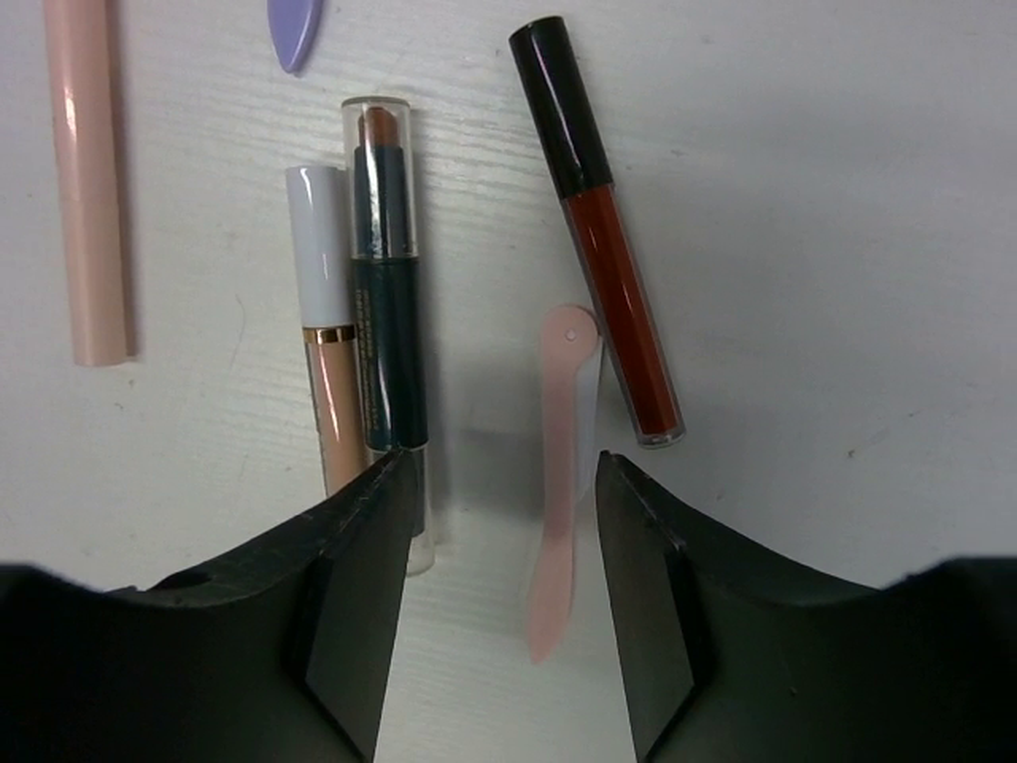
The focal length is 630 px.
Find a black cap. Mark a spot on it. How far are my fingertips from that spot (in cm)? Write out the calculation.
Where the fingertips would meet: at (503, 466), depth ≈ 14.9 cm
Black cap: at (542, 48), depth ≈ 13.7 cm
Ahead = object depth − fingertip depth = 13.7 − 14.9 = -1.2 cm
Right of the fingertips ≈ 0.9 cm
Down from the fingertips ≈ -9.3 cm
Total distance = √(ahead² + right² + down²) = √((-1.2)² + 0.9² + (-9.3)²) = 9.4 cm
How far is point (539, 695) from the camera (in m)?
0.19
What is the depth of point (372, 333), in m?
0.15
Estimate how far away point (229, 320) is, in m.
0.17
